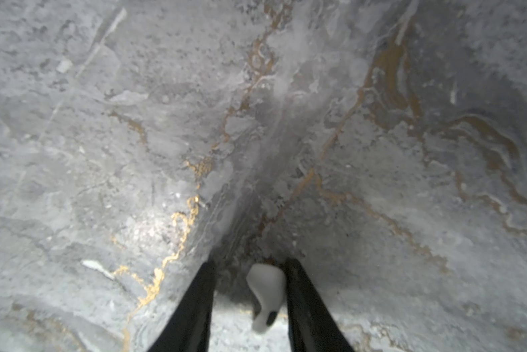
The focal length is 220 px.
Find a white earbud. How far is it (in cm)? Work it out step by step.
Location: (265, 278)
Edges: (264, 264), (271, 324)
Size in the image = sqrt((271 - 264)^2 + (324 - 264)^2) = 60 px
Actual size: about 2.4 cm
Distance from the camera = focal length * actual size / size in the image = 220 * 2.4 / 60 = 8.8 cm
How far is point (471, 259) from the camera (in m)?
0.096
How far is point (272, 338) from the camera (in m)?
0.102
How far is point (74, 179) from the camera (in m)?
0.091
